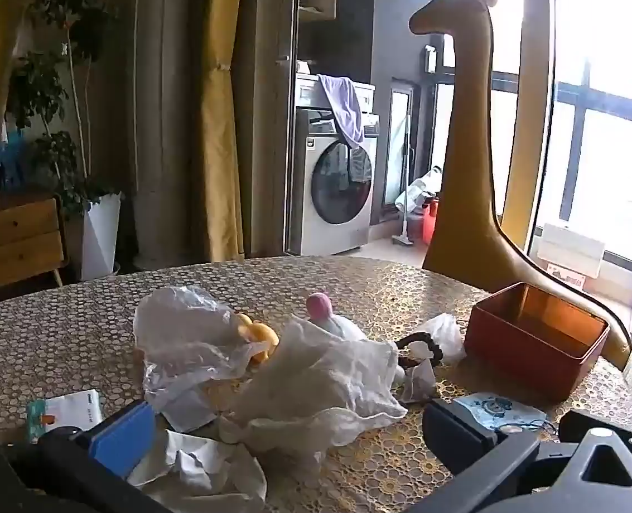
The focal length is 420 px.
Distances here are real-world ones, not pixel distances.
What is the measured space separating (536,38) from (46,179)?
6.394ft

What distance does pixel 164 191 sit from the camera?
1.783 m

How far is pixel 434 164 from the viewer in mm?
2955

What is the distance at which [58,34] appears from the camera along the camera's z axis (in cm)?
135.7

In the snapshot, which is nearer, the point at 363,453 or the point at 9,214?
the point at 363,453

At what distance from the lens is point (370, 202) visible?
2.408 metres

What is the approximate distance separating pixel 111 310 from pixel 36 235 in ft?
3.931

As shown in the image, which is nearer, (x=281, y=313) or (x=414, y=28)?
(x=281, y=313)

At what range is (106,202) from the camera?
1.661 metres

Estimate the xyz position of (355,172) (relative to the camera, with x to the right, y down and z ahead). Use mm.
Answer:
(219, -463, 2260)

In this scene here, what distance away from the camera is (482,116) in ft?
3.161

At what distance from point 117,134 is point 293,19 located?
945 millimetres

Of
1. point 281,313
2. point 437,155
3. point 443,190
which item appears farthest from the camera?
point 437,155

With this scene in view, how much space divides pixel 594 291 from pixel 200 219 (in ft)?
7.473

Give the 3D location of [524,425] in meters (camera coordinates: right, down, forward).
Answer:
(0.234, 0.179, 0.391)

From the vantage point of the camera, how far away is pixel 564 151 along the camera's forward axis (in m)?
2.233

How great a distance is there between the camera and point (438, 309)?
0.668 metres

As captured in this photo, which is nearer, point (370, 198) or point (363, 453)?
point (363, 453)

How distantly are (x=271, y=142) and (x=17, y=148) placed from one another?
1.172 meters

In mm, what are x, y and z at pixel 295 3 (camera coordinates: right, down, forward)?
(-70, -1098, 1557)

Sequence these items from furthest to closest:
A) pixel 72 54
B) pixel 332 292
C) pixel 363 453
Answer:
pixel 72 54 → pixel 332 292 → pixel 363 453

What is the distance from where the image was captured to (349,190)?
7.431ft

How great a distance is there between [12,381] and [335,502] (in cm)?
41.3
